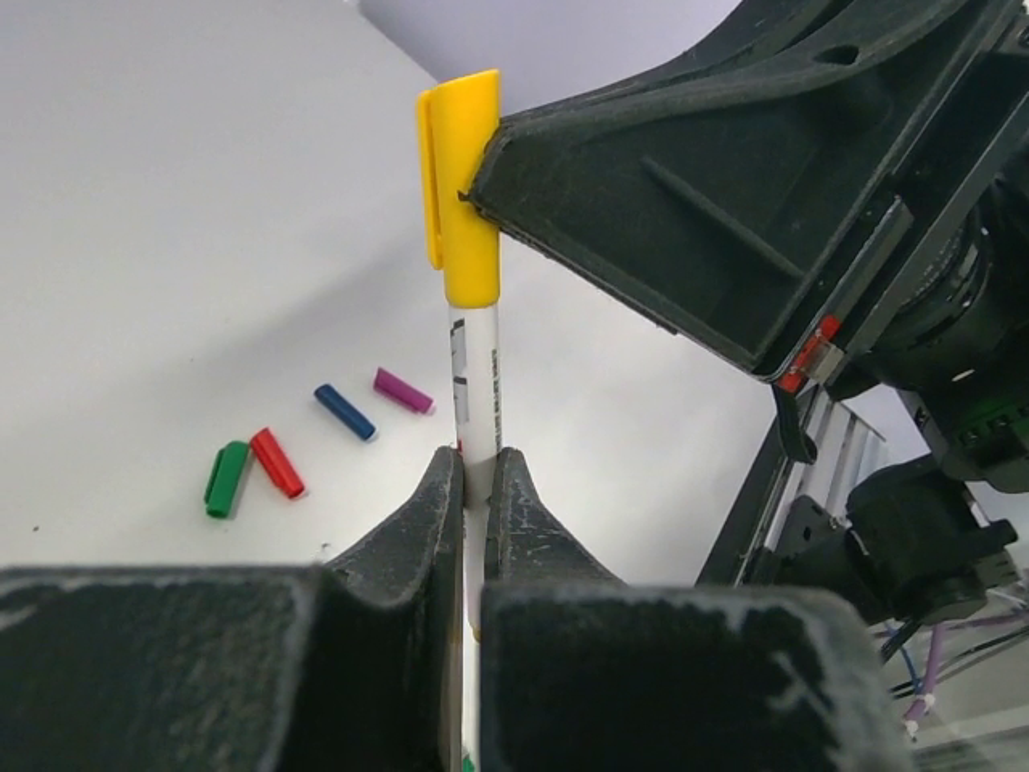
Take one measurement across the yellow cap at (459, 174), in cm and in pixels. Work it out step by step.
True span ≈ 3.9 cm
Edges: (459, 79), (459, 306)
Span in pixels = 306 - 79 = 227 px
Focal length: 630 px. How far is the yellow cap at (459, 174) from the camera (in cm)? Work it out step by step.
Depth = focal length × true span / span in pixels = 630 × 3.9 / 227 = 10.8 cm
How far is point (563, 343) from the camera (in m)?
0.529
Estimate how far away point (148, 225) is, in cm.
40.2
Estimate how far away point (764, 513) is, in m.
0.512
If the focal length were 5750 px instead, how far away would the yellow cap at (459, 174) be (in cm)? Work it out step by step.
Depth = focal length × true span / span in pixels = 5750 × 3.9 / 227 = 98.8 cm
